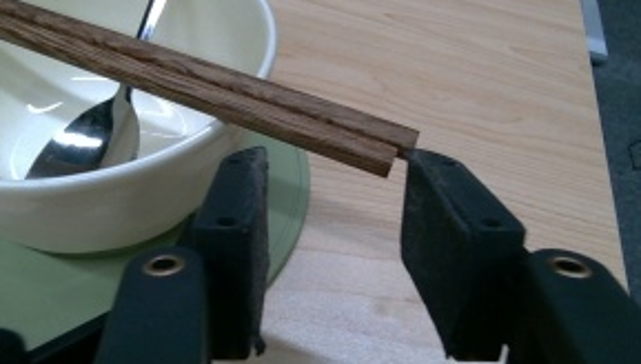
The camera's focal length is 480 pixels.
Input: Depth reading at the spot at pixel column 85, row 76? Report lengths in cm. Reply in plain English.
Output: About 19.2 cm from the camera.
Input: Depth reading at the spot at pixel column 109, row 349? Report lengths in cm. Reply in plain English.
Output: About 5.4 cm from the camera.
Input: Depth reading at the spot at pixel column 47, row 163? Report lengths in cm. Reply in plain English.
Output: About 15.6 cm from the camera.
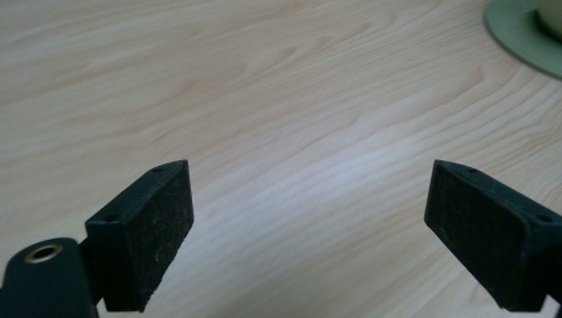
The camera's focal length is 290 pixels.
Input: Depth reading at the spot at pixel column 495, row 92? Report lengths in cm. Reply in plain English.
Output: About 23.5 cm from the camera.
Input: Depth reading at the spot at pixel column 29, row 36? Report lengths in cm. Reply in plain English.
Output: About 25.8 cm from the camera.
Input: Depth reading at the spot at pixel column 257, row 255? Report lengths in cm. Reply in plain English.
Output: About 16.0 cm from the camera.
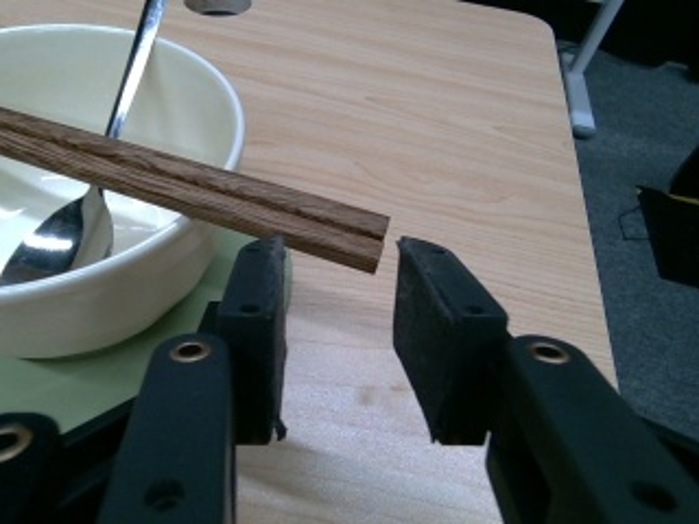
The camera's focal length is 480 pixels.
Input: Depth reading at the spot at pixel column 16, row 350? Report lengths in cm. Reply in plain English.
Output: About 11.7 cm from the camera.
Input: Depth reading at the spot at pixel column 606, row 278? Report lengths in cm. Reply in plain English.
Output: About 113.2 cm from the camera.
Input: Depth reading at the spot at pixel column 344, row 221? Report lengths in cm. Reply in plain English.
Output: About 9.5 cm from the camera.
